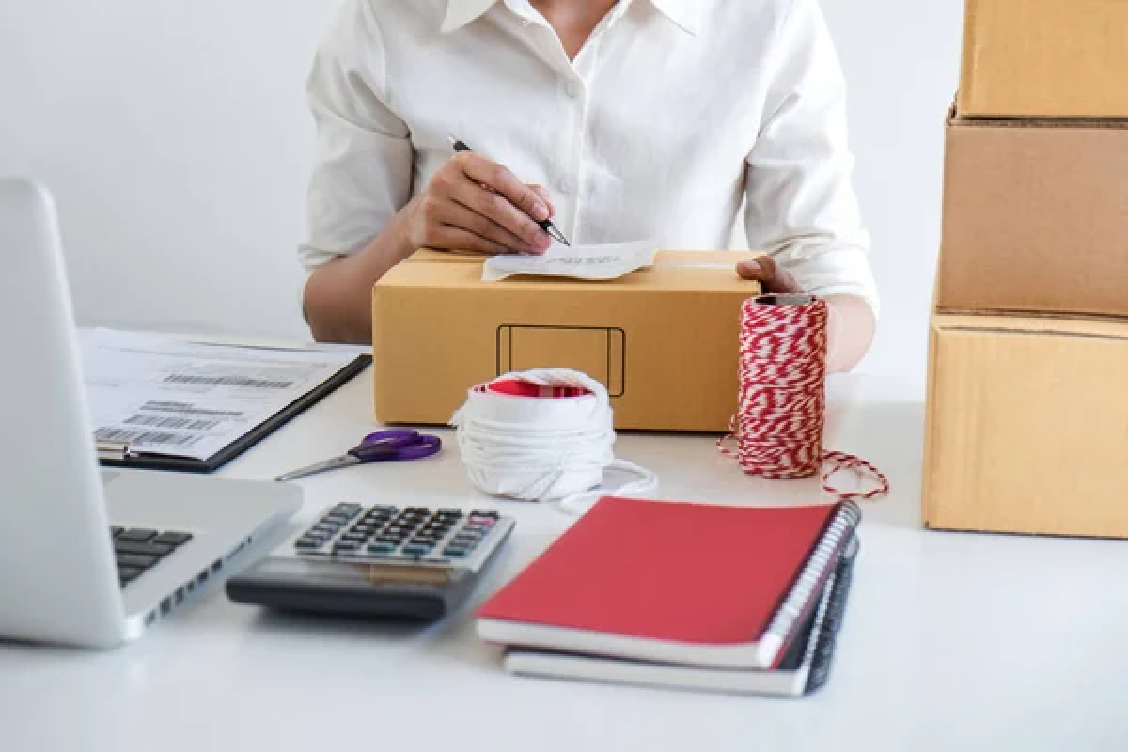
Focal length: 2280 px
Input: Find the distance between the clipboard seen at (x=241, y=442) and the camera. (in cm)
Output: 155.5 cm.
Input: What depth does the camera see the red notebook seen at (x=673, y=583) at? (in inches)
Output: 49.2 in.
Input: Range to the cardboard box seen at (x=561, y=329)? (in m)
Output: 1.586 m.
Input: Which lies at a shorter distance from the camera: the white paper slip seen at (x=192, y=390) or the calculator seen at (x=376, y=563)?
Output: The calculator.
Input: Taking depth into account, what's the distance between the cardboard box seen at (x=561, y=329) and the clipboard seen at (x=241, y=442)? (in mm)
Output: 234 mm.
